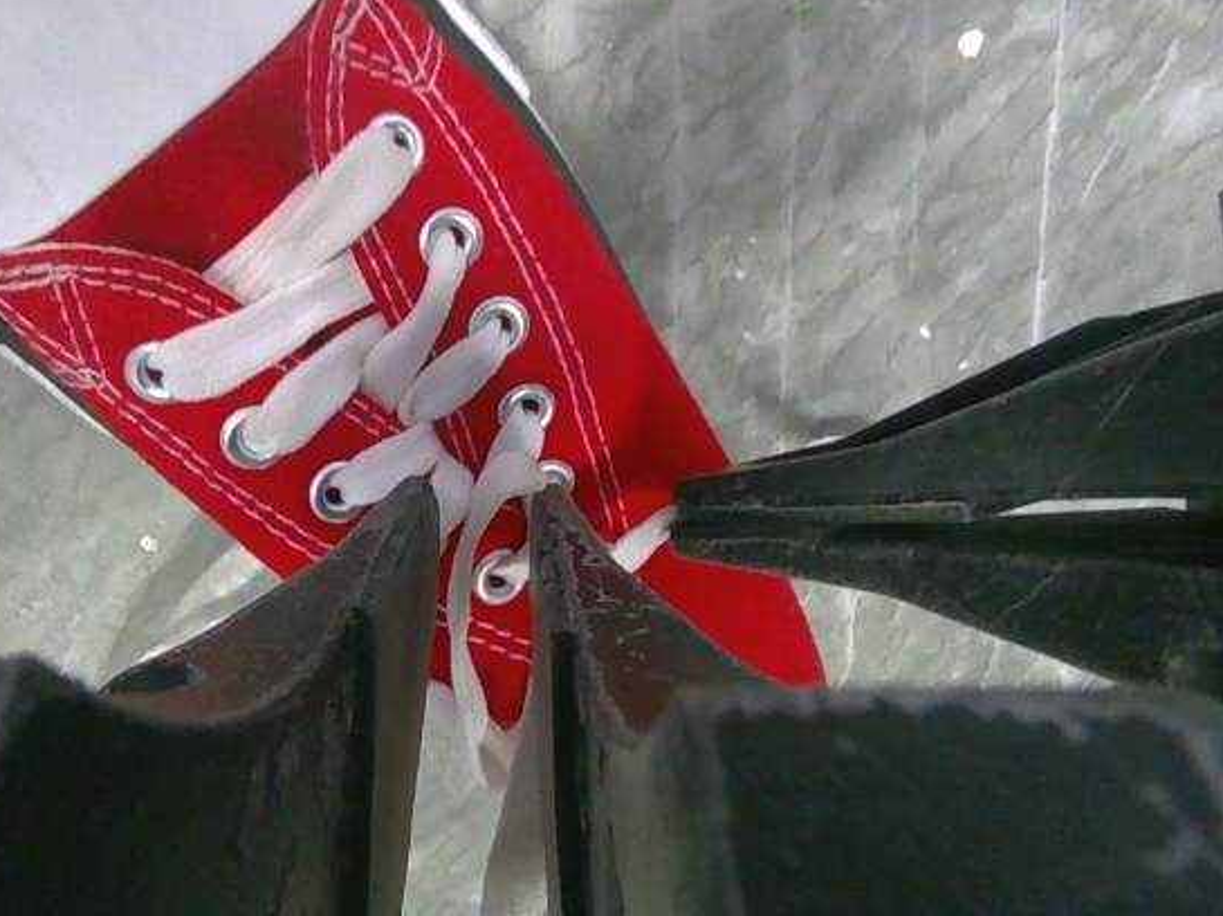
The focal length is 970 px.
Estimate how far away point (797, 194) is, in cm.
21.6
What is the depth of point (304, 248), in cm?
13.9
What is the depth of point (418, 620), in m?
0.131
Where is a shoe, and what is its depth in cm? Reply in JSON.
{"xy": [191, 131], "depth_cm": 12.9}
